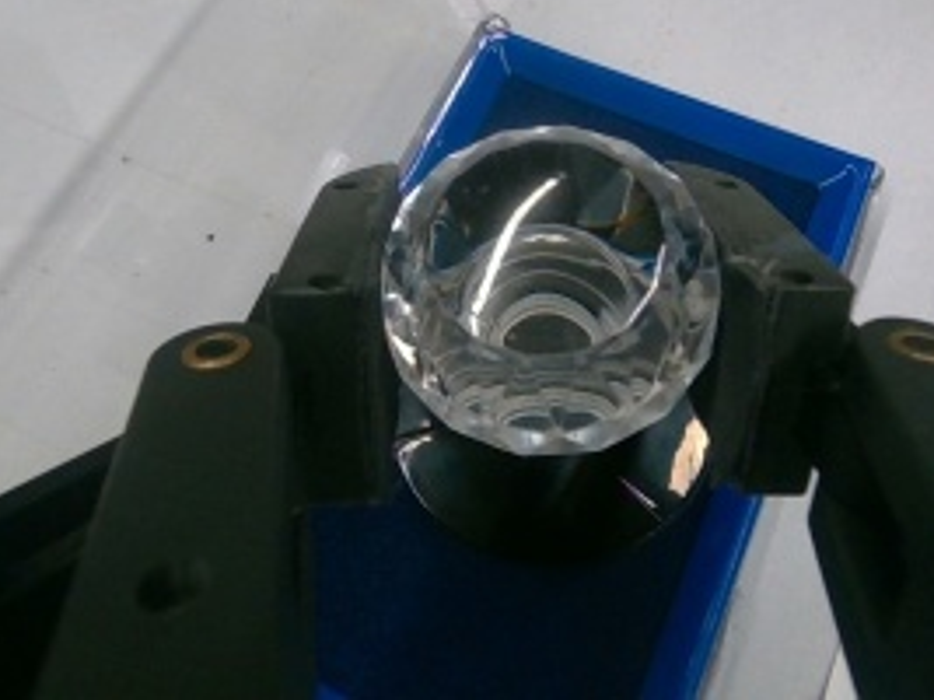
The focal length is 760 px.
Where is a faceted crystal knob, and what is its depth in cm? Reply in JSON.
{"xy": [547, 267], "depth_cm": 10.0}
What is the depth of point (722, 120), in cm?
15.1
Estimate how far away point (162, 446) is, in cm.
6.5
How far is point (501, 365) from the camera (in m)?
0.092
